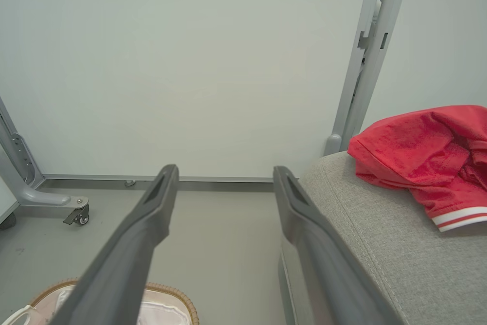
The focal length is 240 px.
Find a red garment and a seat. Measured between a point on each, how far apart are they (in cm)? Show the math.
Red garment: pixel (446, 158), depth ≈ 25.2 cm
Seat: pixel (391, 250), depth ≈ 24.5 cm
Difference in the image plane ≈ 11.8 cm
Depth difference = 25.2 - 24.5 = 0.7 cm
Straight-line distance = √(difference in the image plane² + depth difference²) = √(11.8² + 0.7²) = 11.8 cm
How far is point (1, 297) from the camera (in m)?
0.538
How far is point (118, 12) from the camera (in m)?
0.543
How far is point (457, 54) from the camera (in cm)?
54.6
